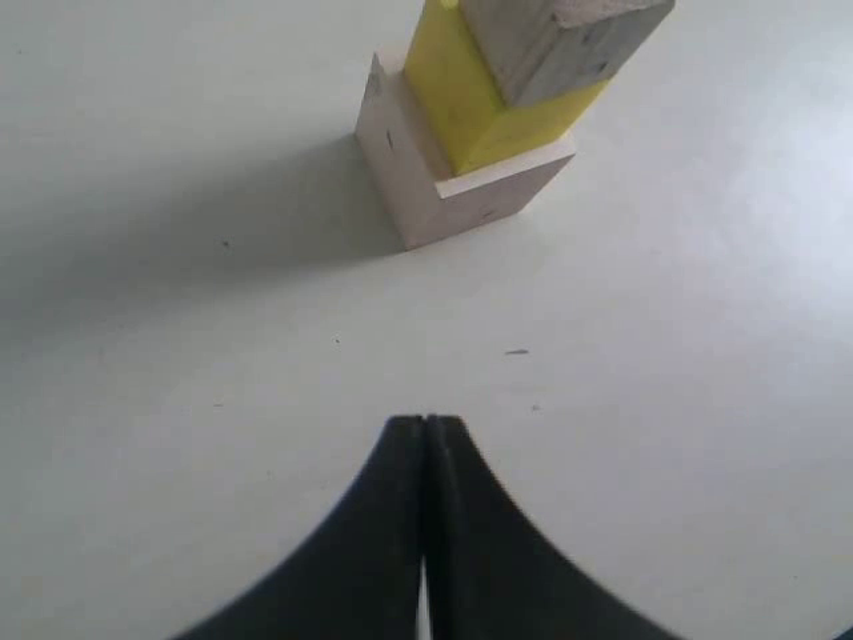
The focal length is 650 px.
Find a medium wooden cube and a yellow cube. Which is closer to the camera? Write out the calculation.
Medium wooden cube: at (547, 50), depth ≈ 22.4 cm
Yellow cube: at (481, 132), depth ≈ 27.7 cm
Depths: 22.4 < 27.7
Closer: medium wooden cube
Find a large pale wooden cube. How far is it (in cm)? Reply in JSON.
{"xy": [433, 206], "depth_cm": 32.4}
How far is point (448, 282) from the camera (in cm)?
38.4
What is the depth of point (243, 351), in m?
0.35
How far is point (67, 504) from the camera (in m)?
0.31
